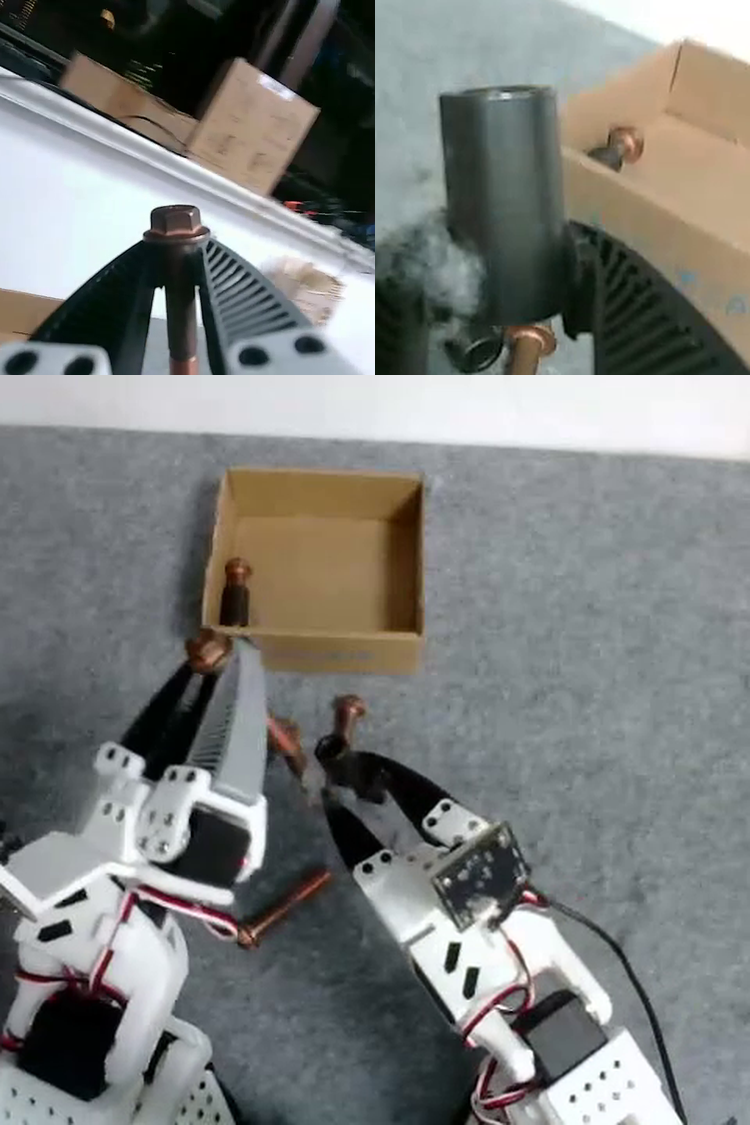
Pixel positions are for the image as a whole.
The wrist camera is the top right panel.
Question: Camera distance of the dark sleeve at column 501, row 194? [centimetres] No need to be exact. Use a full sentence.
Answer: The depth of the dark sleeve at column 501, row 194 is 11 cm.

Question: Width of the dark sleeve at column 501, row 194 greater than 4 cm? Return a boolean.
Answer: False

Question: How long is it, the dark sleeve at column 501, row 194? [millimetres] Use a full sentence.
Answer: Tip to tip, the dark sleeve at column 501, row 194 measures about 37 mm.

